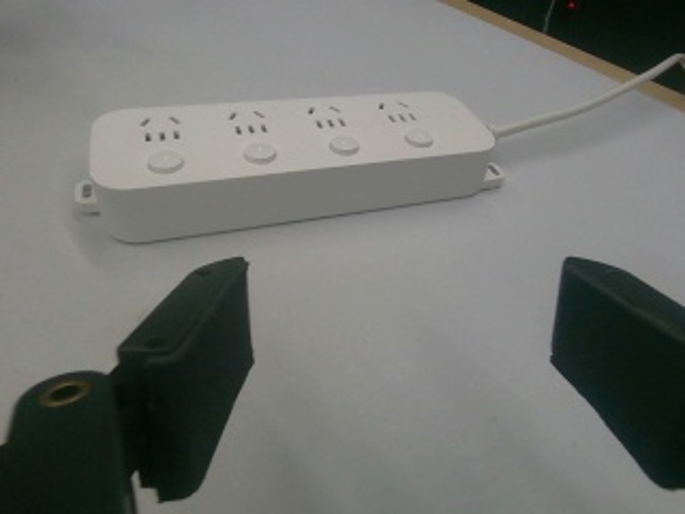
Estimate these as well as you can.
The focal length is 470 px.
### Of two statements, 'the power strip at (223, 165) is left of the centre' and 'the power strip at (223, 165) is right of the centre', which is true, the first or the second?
the first

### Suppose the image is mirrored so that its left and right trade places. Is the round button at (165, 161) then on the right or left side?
right

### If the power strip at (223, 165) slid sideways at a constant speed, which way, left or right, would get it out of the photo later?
right

